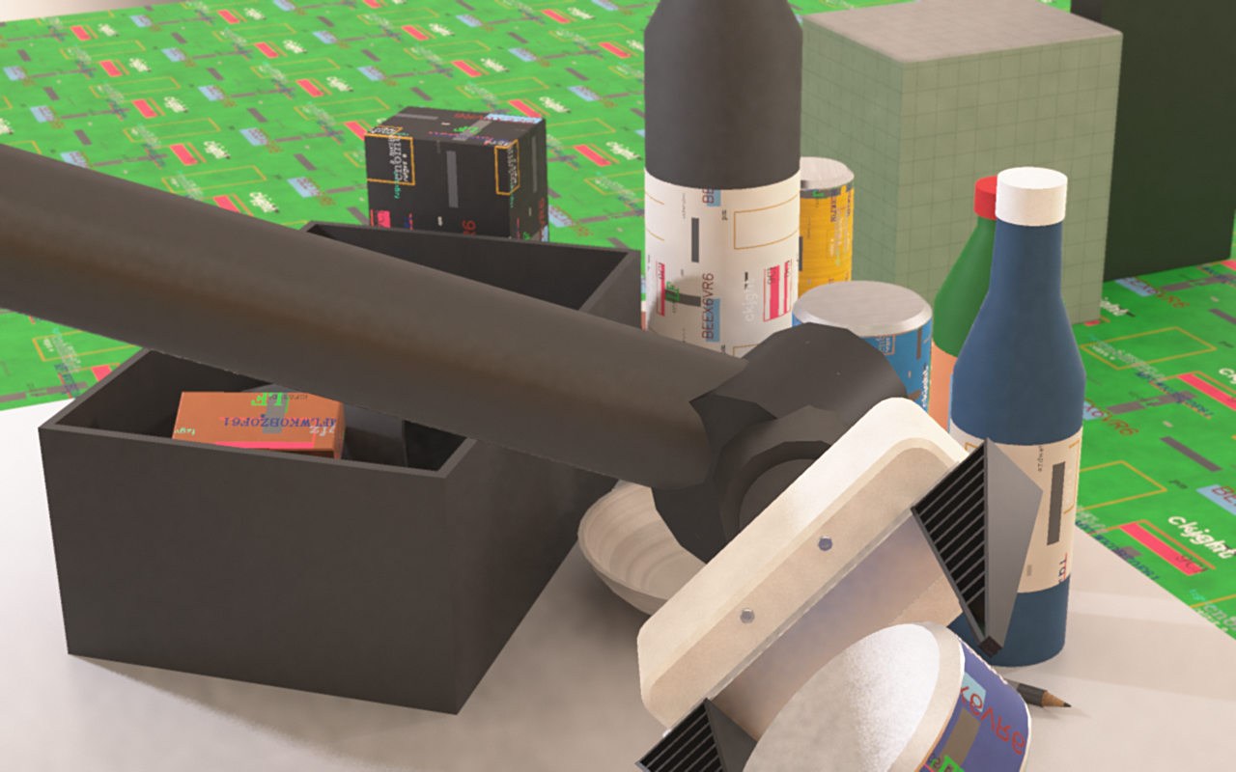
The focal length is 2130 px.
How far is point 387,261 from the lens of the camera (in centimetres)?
78.1

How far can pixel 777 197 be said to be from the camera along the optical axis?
1.182 m

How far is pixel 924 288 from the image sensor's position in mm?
3218

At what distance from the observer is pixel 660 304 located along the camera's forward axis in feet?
3.990

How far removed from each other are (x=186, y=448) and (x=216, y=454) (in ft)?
0.048

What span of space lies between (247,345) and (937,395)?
41.7 centimetres

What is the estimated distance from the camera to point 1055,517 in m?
0.976

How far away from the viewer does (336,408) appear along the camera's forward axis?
1.011 metres

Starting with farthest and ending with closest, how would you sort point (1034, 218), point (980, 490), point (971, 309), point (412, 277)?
point (971, 309), point (1034, 218), point (412, 277), point (980, 490)

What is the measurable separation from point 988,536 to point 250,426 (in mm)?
482

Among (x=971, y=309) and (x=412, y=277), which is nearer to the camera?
(x=412, y=277)

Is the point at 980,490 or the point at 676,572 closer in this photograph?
the point at 980,490

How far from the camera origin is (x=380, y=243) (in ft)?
4.022

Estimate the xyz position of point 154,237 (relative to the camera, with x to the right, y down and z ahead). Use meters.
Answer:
(-0.163, -0.052, 0.750)

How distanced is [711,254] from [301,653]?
1.128 ft

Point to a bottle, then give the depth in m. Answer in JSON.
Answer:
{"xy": [1027, 400], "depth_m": 0.947}

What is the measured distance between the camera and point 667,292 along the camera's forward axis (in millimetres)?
1208

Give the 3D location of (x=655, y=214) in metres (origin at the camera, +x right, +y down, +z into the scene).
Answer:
(0.021, -0.096, 1.199)
